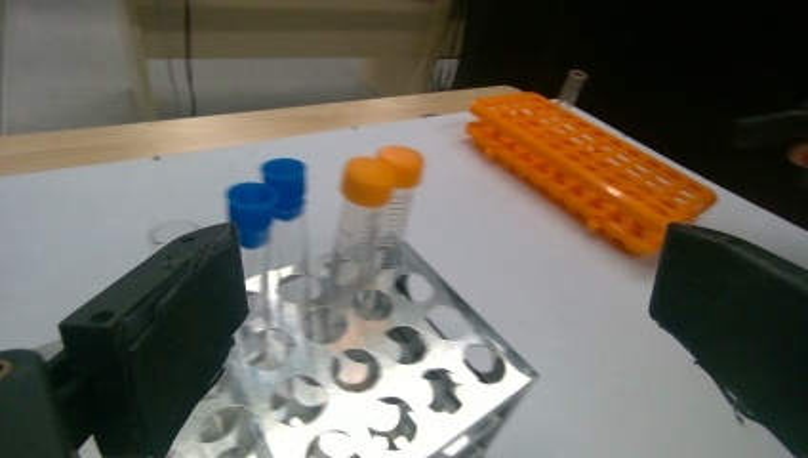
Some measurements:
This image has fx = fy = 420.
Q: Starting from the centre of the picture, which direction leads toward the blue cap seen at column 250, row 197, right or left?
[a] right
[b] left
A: b
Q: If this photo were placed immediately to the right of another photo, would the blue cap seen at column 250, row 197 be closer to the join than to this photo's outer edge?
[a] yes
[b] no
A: a
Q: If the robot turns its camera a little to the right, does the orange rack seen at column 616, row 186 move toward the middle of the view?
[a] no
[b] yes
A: b
